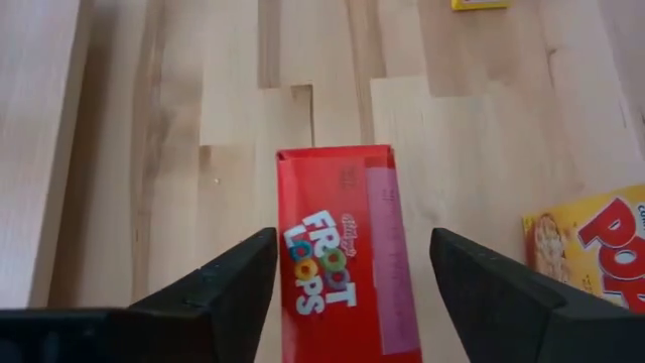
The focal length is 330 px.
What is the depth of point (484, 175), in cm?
22.3
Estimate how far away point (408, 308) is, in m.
0.096
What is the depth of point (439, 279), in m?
0.099
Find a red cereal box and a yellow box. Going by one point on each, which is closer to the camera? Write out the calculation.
Red cereal box: at (348, 301), depth ~ 9.4 cm
Yellow box: at (583, 235), depth ~ 15.7 cm
Comparison: 9.4 < 15.7
Closer to the camera: red cereal box
